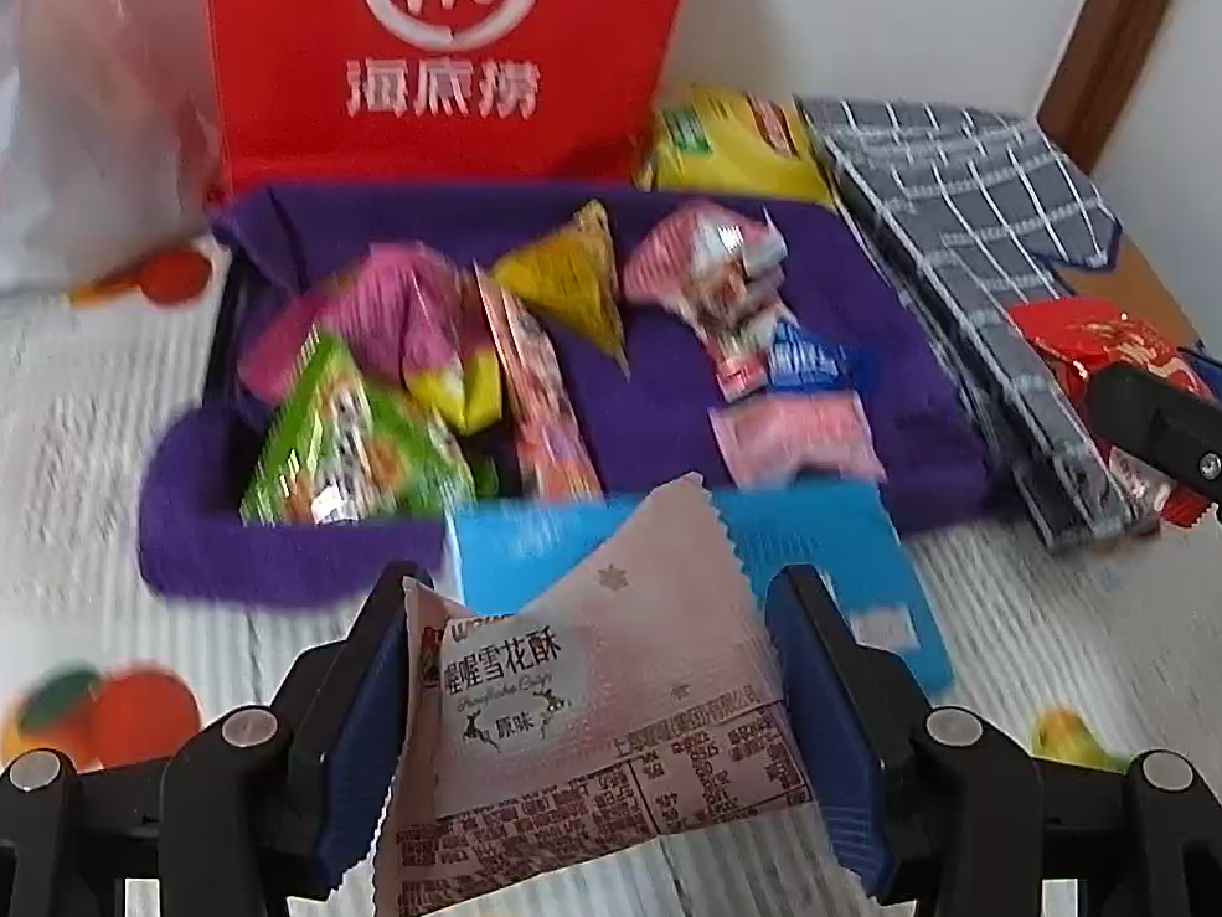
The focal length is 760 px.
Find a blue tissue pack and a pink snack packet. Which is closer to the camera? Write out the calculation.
Blue tissue pack: at (505, 551), depth ~ 22.1 cm
Pink snack packet: at (768, 439), depth ~ 32.1 cm
Depths: 22.1 < 32.1
Closer: blue tissue pack
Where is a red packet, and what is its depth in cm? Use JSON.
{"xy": [1078, 338], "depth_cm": 16.2}
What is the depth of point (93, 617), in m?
0.23
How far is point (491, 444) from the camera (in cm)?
28.5
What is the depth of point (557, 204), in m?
0.40
